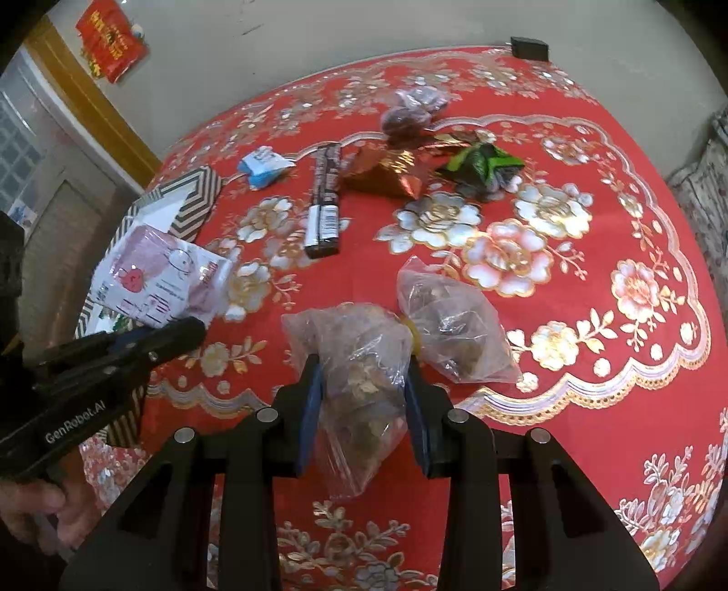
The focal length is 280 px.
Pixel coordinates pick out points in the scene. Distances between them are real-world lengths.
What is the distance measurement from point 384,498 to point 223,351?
0.504ft

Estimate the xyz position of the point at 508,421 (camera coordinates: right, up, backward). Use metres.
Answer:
(0.078, -0.065, -0.123)

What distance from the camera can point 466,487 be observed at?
0.049m

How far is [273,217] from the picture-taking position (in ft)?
0.793

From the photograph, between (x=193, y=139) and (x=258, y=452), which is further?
(x=193, y=139)

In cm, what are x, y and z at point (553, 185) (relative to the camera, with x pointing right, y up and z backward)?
(15.4, 9.0, -17.2)

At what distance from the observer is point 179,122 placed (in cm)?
51.0

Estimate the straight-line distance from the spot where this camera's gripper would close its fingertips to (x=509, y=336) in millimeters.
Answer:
85

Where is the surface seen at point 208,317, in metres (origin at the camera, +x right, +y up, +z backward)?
(-0.089, -0.012, -0.148)

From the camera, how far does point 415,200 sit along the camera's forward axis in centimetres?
20.3

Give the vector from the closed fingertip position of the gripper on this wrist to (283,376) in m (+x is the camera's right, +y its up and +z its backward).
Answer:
(-0.051, -0.015, -0.043)

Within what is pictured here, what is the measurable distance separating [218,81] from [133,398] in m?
0.640

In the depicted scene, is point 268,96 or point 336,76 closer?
point 336,76

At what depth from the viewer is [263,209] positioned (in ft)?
0.829

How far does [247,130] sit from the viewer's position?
0.371 metres

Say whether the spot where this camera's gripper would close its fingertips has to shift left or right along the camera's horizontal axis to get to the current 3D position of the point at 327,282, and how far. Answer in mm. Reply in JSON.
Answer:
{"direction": "left", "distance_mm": 24}

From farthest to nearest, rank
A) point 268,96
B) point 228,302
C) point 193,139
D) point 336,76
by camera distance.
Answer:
point 193,139 > point 268,96 > point 336,76 > point 228,302

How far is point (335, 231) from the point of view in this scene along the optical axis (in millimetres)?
202

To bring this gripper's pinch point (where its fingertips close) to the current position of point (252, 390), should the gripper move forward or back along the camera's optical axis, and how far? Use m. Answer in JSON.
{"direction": "forward", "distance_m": 0.045}

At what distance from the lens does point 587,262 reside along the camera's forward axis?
14.1 centimetres

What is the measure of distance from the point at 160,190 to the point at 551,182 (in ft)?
1.560

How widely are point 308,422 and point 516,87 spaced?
0.413 metres

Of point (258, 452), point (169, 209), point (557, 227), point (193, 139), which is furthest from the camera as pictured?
point (193, 139)

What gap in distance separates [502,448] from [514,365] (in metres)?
0.071

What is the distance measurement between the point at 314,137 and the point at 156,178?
1.401ft

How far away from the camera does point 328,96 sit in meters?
0.344

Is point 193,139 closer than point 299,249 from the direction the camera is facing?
No
